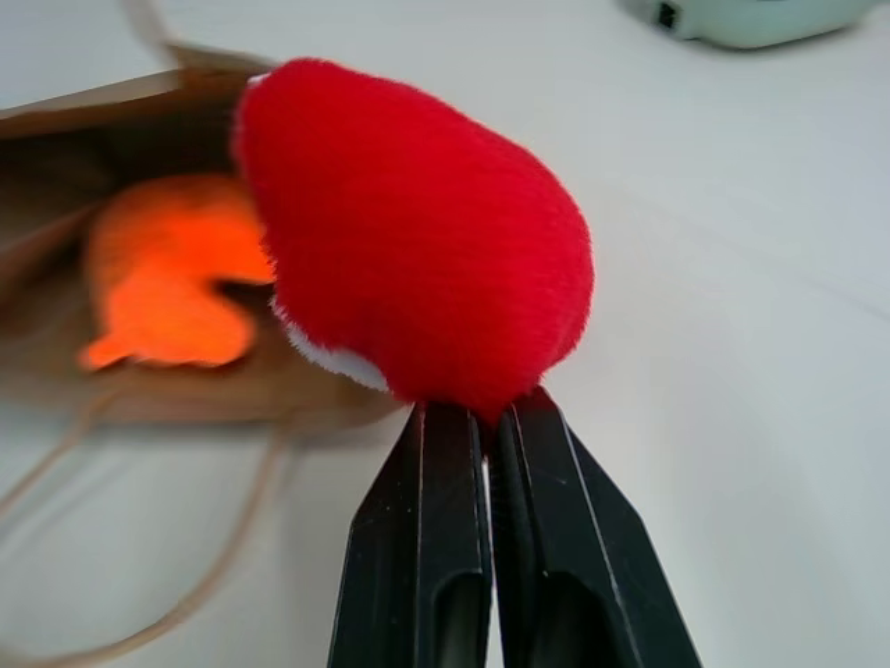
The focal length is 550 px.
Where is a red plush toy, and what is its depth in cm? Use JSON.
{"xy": [427, 247], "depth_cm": 8.1}
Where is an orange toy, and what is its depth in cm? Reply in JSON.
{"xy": [177, 235], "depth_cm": 25.1}
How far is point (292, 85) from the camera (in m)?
0.093
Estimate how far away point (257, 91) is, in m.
0.096
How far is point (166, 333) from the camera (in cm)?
23.4
